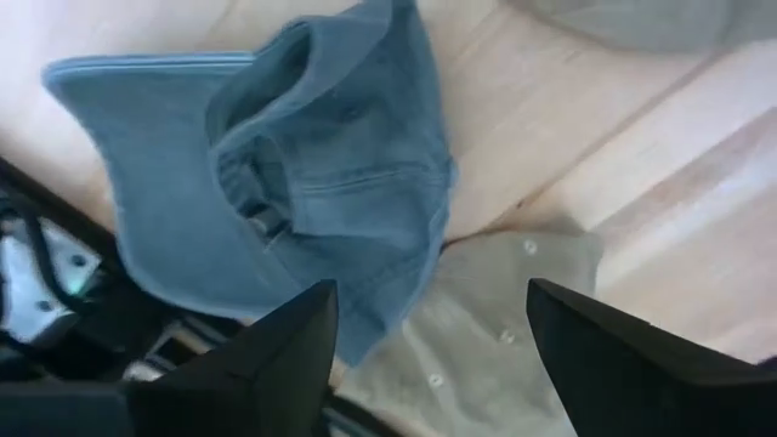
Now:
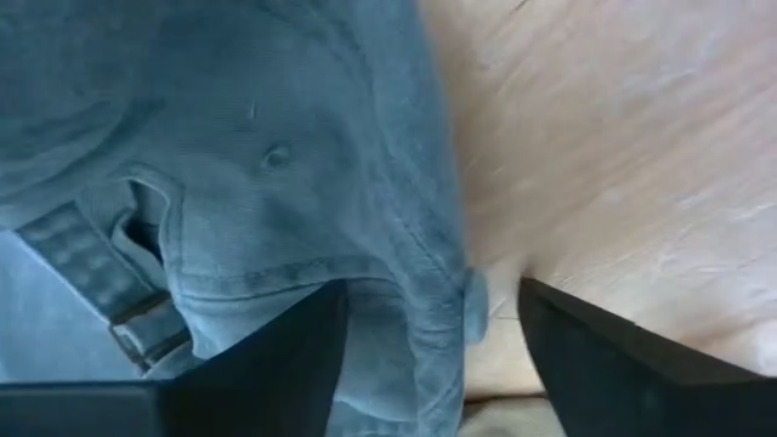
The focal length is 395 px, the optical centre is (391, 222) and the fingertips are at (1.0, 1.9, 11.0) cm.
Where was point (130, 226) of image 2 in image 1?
[251, 162]
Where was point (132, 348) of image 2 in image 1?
[260, 229]
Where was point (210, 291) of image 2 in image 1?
[319, 184]
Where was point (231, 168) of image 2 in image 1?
[326, 121]
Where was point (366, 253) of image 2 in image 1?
[407, 156]
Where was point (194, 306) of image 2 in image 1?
[309, 193]
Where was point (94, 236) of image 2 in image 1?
[237, 166]
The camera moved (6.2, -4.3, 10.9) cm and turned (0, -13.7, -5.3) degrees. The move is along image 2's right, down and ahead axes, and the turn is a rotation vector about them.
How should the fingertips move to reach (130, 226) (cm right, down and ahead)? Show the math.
Match in image 1: (251, 162)
Lens distortion: small
With the camera's turn undone = (251, 162) rotated by (0, 13.7, 5.3) degrees = (356, 157)
Disparity in x = 356 - 130 = 226 px
Pixels from centre = 356 - 391 = -35 px
Depth = (focal length * move right - pixels from centre * move ahead) / disparity = (395 * 6.2 - (-35) * 10.9) / 226 = (2449 - (-381.5)) / 226 = 2830.5 / 226 = 12.5 cm
Right of the camera = (x - centre x) * depth / focal length = (130 - 391) * 12.5 / 395 = -8.3 cm
Down from the camera = (y - centre y) * depth / focal length = (226 - 222) * 12.5 / 395 = 0.1 cm
From the fingertips = (right, down, depth) - fingertips = (-8.3, 0.1, 12.5) - (1.0, 1.9, 11.0) = (-9.3, -1.8, 1.5) cm
Is that point where the fingertips would close? no
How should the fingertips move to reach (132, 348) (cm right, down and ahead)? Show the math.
Match in image 1: (260, 229)
Lens distortion: small
With the camera's turn undone = (260, 229) rotated by (0, 13.7, 5.3) degrees = (359, 221)
Disparity in x = 359 - 132 = 227 px
Pixels from centre = 359 - 391 = -32 px
Depth = (focal length * move right - pixels from centre * move ahead) / disparity = (395 * 6.2 - (-32) * 10.9) / 227 = (2449 - (-348.8)) / 227 = 2797.8 / 227 = 12.3 cm
Right of the camera ~ -8.2 cm
Down from the camera ~ 4.0 cm
From the fingertips = (right, down, depth) - fingertips = (-8.2, 4.0, 12.3) - (1.0, 1.9, 11.0) = (-9.2, 2.1, 1.3) cm
Is that point where the fingertips would close? no
